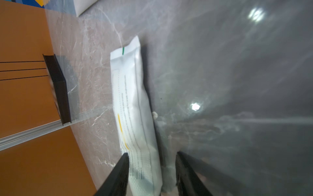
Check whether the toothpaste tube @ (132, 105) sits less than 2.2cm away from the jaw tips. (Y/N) N
